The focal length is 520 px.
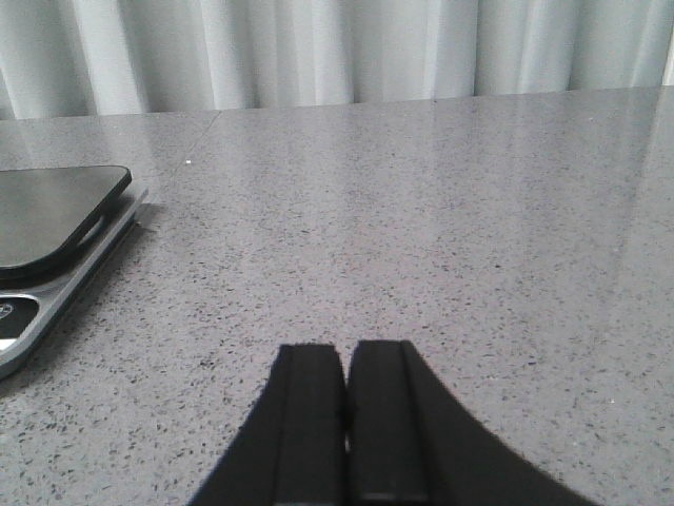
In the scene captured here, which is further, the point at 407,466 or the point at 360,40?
the point at 360,40

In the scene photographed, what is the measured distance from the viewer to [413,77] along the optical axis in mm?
670

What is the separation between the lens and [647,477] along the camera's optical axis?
0.18 m

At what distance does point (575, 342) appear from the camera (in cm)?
23.9

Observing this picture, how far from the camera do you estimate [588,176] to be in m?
0.41

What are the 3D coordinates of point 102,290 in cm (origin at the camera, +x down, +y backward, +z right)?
(2.8, -29.8, -13.2)

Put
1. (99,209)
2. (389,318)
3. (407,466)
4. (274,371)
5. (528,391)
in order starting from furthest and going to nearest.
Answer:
(99,209), (389,318), (528,391), (274,371), (407,466)

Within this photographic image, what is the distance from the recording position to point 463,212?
14.38 inches

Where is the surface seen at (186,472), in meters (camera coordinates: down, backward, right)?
(0.083, -0.187, -0.053)

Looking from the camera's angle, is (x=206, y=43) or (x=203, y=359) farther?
(x=206, y=43)

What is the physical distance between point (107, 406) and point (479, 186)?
0.30 m

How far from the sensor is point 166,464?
191 millimetres

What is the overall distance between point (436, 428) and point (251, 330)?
0.628ft

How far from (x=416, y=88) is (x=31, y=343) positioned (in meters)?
0.56

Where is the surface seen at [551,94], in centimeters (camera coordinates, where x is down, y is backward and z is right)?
(-18.1, -64.8, 27.0)

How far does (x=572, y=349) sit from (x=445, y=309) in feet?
0.20

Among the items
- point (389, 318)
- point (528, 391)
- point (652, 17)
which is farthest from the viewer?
point (652, 17)

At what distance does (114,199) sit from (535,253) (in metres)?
0.26

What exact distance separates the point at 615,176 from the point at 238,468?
0.42 m

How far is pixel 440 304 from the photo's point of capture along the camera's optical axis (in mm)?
270

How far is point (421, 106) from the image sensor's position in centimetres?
62.9

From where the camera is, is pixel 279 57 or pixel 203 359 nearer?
pixel 203 359

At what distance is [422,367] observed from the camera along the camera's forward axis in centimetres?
9.5
